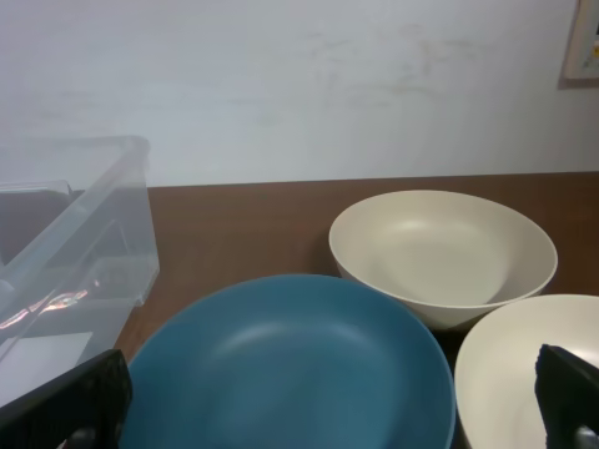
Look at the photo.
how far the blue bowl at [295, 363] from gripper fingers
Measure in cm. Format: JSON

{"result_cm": 22.9}

